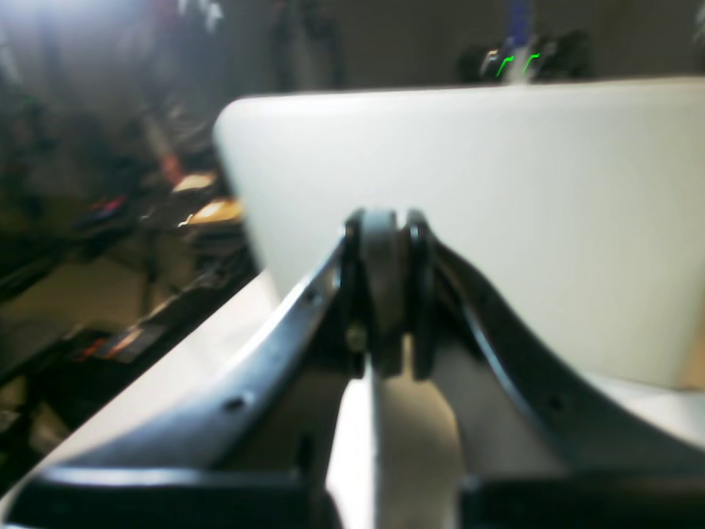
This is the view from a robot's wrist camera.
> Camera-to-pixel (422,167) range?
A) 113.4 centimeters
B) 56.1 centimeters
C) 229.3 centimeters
B)
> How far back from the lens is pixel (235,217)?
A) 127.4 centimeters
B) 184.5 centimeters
A)
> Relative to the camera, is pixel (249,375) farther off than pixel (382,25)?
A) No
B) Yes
A)
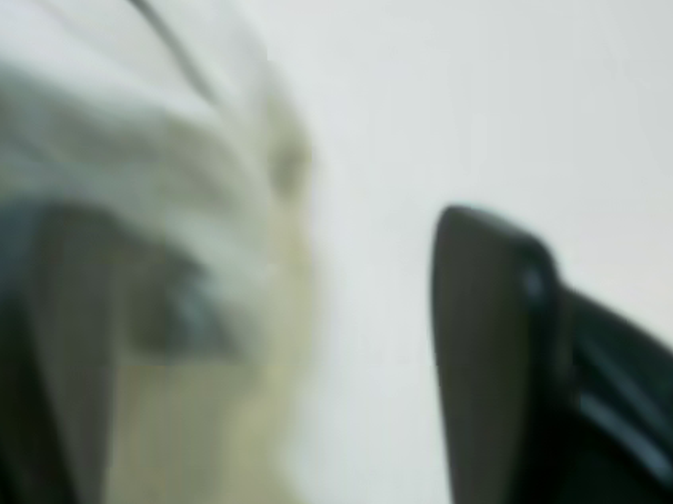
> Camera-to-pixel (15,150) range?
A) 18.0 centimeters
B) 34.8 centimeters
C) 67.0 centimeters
A)
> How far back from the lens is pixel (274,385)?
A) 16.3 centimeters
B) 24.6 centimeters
B)
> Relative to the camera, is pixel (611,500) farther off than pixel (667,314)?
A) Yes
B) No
B)
